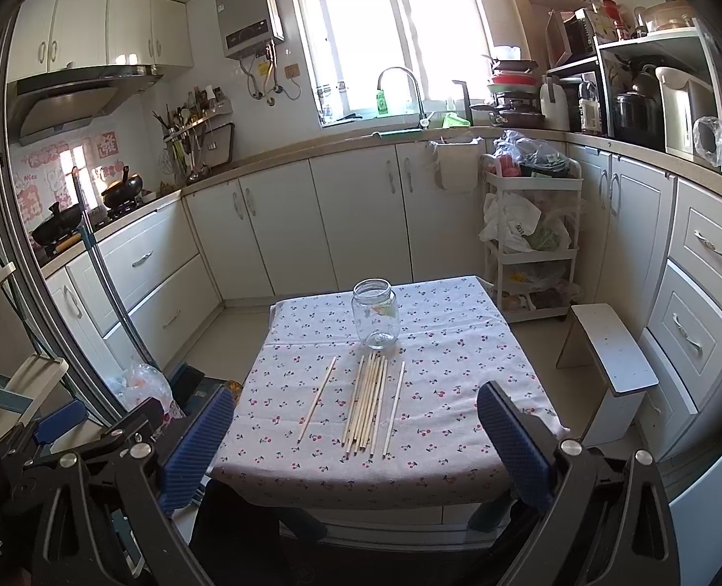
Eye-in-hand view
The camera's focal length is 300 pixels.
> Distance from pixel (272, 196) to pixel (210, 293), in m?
0.70 meters or so.
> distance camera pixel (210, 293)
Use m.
Roughly 1.58 meters from the viewpoint.
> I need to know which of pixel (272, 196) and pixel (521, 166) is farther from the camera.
Farther: pixel (272, 196)
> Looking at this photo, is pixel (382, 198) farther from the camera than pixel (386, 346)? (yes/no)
Yes.
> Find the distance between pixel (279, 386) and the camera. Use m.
It's about 0.51 meters away.
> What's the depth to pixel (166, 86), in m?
Its depth is about 1.41 meters.
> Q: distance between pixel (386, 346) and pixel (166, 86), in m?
2.30 meters
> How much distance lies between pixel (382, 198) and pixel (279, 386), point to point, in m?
Approximately 0.96 meters.
